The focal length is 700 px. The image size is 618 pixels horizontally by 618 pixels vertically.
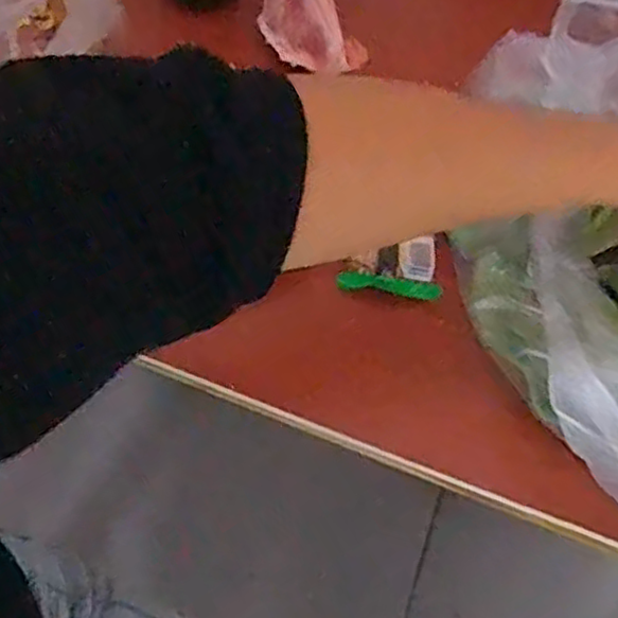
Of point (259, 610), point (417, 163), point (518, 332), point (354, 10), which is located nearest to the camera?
point (417, 163)

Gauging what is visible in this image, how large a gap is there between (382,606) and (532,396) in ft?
1.64

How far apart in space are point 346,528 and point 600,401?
0.53 metres

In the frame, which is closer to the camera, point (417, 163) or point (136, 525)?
point (417, 163)

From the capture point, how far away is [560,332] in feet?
1.17

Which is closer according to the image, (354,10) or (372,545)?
(354,10)

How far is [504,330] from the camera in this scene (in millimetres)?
387

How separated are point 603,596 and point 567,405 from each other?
0.59 meters

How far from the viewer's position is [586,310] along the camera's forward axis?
368mm

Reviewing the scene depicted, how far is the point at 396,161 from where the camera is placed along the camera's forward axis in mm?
265

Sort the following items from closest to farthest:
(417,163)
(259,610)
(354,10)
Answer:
(417,163), (354,10), (259,610)

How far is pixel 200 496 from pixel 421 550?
0.26 meters

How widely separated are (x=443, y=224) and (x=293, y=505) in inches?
23.64

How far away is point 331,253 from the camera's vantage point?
0.934 feet

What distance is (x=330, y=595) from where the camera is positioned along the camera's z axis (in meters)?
0.81

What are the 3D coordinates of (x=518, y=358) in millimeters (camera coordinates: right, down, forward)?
(106, 25, 382)

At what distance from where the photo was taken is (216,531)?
83.4cm

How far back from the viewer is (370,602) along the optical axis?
79.8 centimetres

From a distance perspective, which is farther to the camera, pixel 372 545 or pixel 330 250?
pixel 372 545

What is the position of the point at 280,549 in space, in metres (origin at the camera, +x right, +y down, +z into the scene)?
(-0.037, 0.277, 0.828)

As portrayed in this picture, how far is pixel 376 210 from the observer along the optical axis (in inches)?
10.85

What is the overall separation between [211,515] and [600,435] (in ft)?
1.92

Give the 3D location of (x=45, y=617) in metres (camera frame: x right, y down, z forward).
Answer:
(-0.148, 0.172, 0.386)
